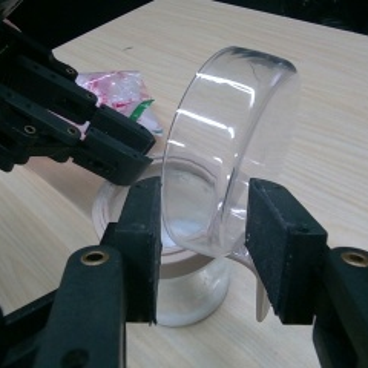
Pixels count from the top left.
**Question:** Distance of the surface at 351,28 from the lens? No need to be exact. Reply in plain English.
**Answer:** 158 cm or so.

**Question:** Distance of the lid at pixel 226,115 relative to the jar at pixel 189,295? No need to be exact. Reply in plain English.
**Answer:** Looks like 17 cm.

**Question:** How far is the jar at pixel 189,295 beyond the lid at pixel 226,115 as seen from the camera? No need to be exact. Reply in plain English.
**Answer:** Just about 14 cm.

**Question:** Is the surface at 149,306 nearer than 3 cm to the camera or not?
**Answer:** no

